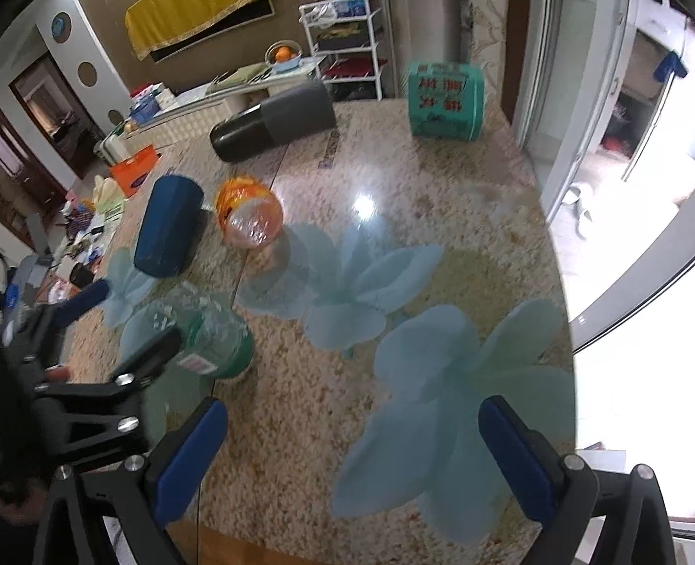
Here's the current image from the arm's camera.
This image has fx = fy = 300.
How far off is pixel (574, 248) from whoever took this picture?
1022 millimetres
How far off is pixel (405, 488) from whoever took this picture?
179 millimetres
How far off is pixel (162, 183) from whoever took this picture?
302 millimetres
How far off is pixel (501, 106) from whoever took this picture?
1122 millimetres
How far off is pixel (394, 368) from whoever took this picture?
226 millimetres
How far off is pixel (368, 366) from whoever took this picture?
231 millimetres
